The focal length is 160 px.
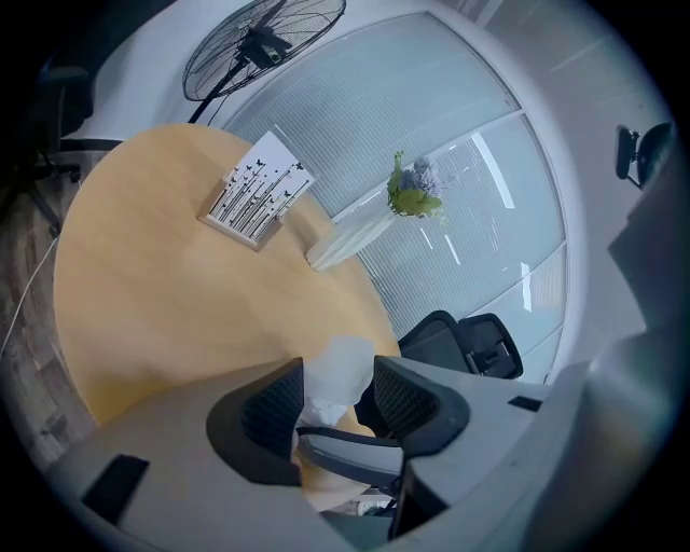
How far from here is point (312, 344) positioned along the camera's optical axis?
0.230m

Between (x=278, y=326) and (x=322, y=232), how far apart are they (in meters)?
0.449

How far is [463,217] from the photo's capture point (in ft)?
2.720

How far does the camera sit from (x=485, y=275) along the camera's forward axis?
3.014 ft

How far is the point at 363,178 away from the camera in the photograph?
0.841 metres

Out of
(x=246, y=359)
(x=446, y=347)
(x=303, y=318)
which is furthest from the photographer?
(x=446, y=347)

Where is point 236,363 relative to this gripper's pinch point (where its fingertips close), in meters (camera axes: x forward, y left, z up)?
(0.013, 0.108, -0.030)

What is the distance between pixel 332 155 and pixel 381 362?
1.040 metres

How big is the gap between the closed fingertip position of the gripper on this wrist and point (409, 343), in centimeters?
70.9

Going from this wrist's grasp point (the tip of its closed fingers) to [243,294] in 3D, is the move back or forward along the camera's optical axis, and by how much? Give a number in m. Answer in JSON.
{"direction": "forward", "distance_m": 0.062}

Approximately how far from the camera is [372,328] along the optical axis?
491 mm

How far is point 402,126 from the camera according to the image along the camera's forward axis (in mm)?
711

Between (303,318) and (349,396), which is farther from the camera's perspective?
(303,318)

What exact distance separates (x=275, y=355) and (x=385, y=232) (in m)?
0.886

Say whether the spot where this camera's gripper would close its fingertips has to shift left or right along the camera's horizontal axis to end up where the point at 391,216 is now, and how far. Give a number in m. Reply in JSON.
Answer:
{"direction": "right", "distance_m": 0.086}

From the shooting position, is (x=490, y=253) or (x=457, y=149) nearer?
(x=457, y=149)

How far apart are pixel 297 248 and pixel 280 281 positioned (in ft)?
0.413

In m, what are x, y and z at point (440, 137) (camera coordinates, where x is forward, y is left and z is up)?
(0.697, -0.552, 0.795)

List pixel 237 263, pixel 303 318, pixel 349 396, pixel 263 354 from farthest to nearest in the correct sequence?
pixel 303 318, pixel 237 263, pixel 263 354, pixel 349 396

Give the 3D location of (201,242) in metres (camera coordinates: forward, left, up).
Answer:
(0.150, 0.166, 0.037)

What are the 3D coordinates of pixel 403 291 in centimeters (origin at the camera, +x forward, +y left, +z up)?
(101.6, -37.9, -11.4)

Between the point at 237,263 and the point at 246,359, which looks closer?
the point at 246,359

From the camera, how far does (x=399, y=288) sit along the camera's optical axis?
1012 millimetres

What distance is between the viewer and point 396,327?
1.099 m

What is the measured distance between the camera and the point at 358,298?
534mm

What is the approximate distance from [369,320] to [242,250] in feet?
1.357

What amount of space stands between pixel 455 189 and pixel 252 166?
1049 mm
